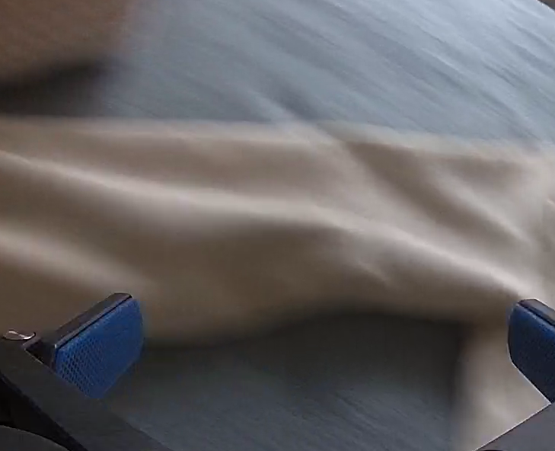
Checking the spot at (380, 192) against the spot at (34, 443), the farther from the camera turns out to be the spot at (380, 192).
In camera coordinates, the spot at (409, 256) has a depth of 0.268 metres.
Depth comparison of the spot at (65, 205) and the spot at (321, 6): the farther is the spot at (321, 6).
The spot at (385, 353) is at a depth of 0.266 metres.
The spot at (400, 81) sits 0.427 metres from the camera.
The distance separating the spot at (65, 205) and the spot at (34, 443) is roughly 0.171 metres.
